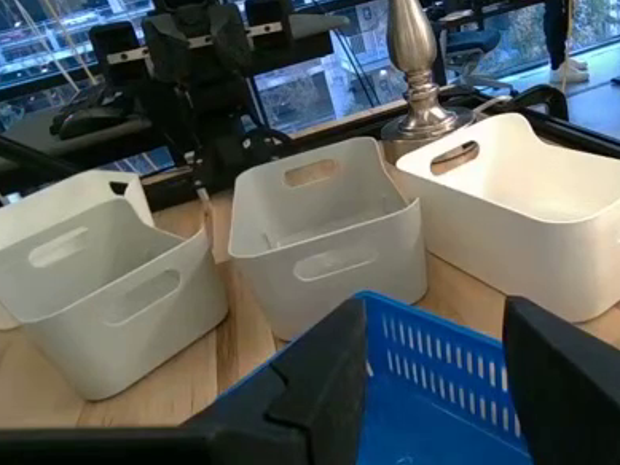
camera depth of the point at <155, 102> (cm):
101.6
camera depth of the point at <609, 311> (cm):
31.1
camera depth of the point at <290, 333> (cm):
38.8
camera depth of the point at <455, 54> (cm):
334.4
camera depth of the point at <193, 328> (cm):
42.6
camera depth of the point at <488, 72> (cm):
344.5
